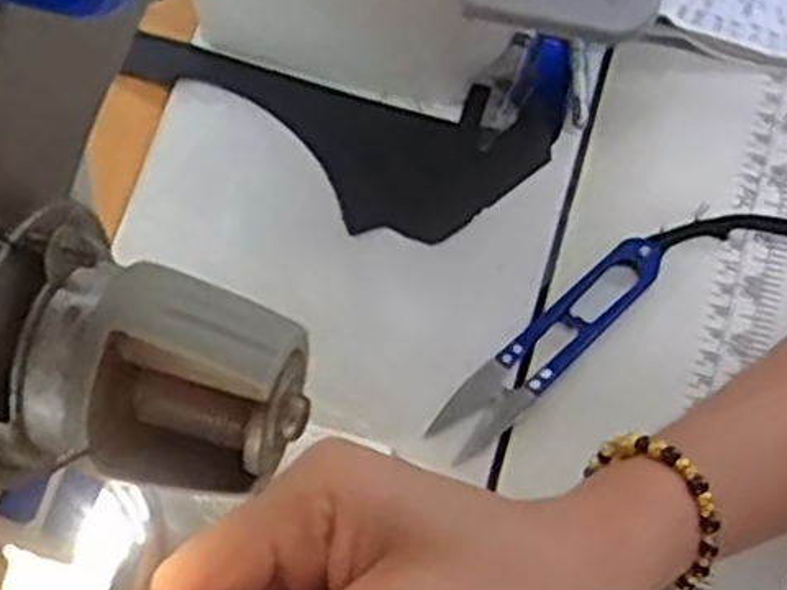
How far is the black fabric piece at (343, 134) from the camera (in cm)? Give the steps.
Edge pixels: (122, 69), (556, 142)
True size ~ 19.0 cm
Size in pixels = sqrt((556 - 122)**2 + (142 - 69)**2) = 440 px
Focal length ~ 1040 px
Distance = focal length * true size / size in pixels = 1040 * 19.0 / 440 = 44.9 cm
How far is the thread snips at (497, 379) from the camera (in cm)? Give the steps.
Edge pixels: (660, 249), (453, 458)
True size ~ 12.1 cm
Size in pixels = sqrt((660 - 453)**2 + (458 - 249)**2) = 294 px
Distance = focal length * true size / size in pixels = 1040 * 12.1 / 294 = 42.8 cm
